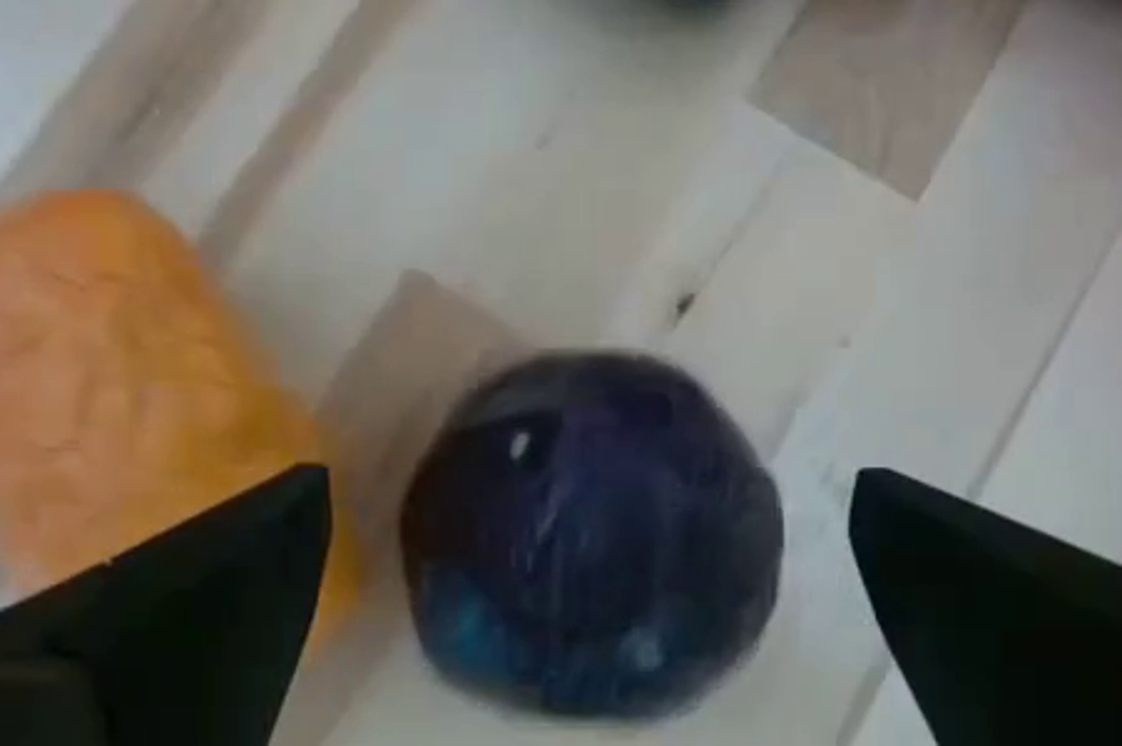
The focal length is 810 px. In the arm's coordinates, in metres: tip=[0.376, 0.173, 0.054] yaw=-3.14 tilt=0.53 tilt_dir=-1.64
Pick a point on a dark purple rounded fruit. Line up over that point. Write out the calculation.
Dark purple rounded fruit: pixel (590, 535)
Spot straight below the gripper: (591, 500)
Offset right in the picture ≈ 0.000 m
Offset up in the picture ≈ -0.005 m
Picture right, in the arm's axes = (cos(yaw), sin(yaw)) = (cos(-3.14), sin(-3.14)) = (-1.000, -0.002)
Picture up, in the arm's axes = (-sin(yaw), cos(yaw)) = (0.002, -1.000)
Move = offset right × picture right + offset up × picture up = 0.000 × (-1.000, -0.002) + (-0.005) × (0.002, -1.000) = (0.000, 0.005) m
Goal = tip + move = (0.376, 0.173) + (0.000, 0.005) = (0.376, 0.178) m
Distance to move = √(0.000² + 0.005²) = 0.005 m
Lined up before moving (within 0.02 m)? 0.005 < 0.02, so yes
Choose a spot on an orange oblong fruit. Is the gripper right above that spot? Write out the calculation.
Orange oblong fruit: pixel (123, 419)
Spot straight below the gripper: (591, 500)
Offset right in the picture ≈ -0.069 m
Offset up in the picture ≈ 0.011 m
Picture right, in the arm's axes = (cos(yaw), sin(yaw)) = (cos(-3.14), sin(-3.14)) = (-1.000, -0.002)
Picture up, in the arm's axes = (-sin(yaw), cos(yaw)) = (0.002, -1.000)
Move = offset right × picture right + offset up × picture up = -0.069 × (-1.000, -0.002) + 0.011 × (0.002, -1.000) = (0.069, -0.011) m
Goal = tip + move = (0.376, 0.173) + (0.069, -0.011) = (0.445, 0.162) m
Distance to move = √(0.069² + (-0.011)²) = 0.070 m
Lined up (within 0.02 m)? 0.070 ≥ 0.02, so no
